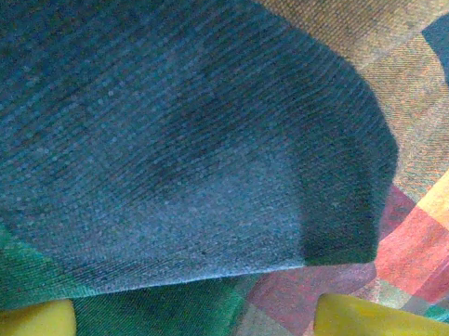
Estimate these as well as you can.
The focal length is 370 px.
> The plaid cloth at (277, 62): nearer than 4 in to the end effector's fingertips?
Yes
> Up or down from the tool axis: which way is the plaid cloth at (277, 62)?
Up
